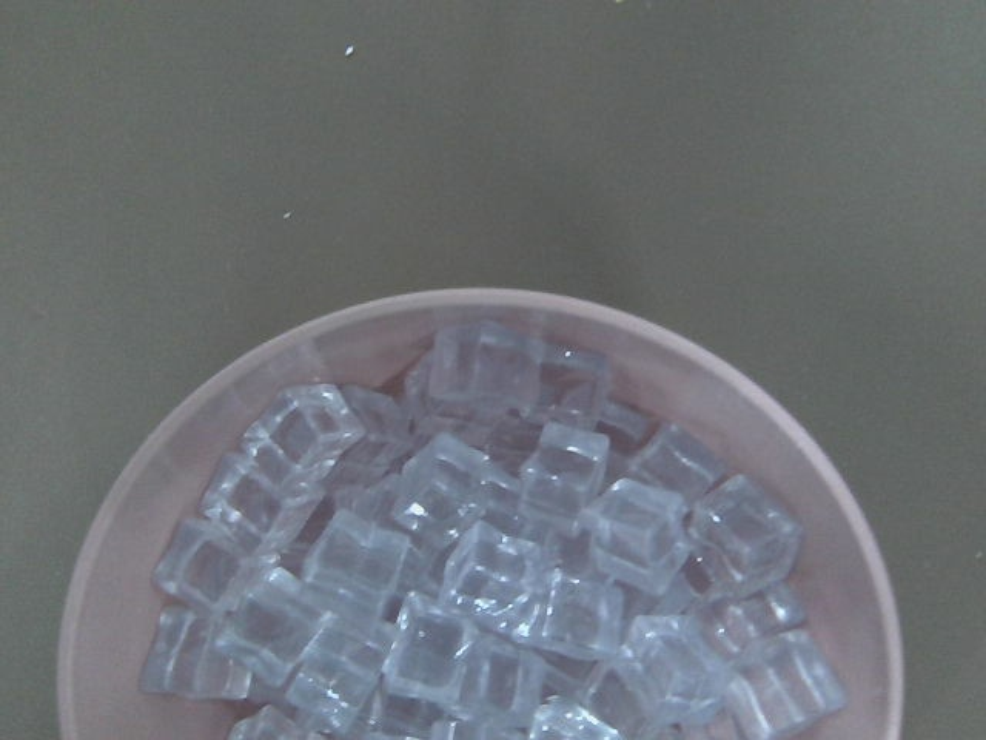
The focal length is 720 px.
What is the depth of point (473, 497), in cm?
21.1
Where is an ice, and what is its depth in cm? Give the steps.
Location: (786, 686)
Opposite edges: (732, 713), (825, 660)
Size in pixels = √((825 - 732)² + (713 - 660)²) = 107 px
Physical size ≈ 3.2 cm
Depth = focal length · physical size / size in pixels = 720 · 3.2 / 107 = 21.5 cm
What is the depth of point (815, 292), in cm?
26.2
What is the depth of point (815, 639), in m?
0.212
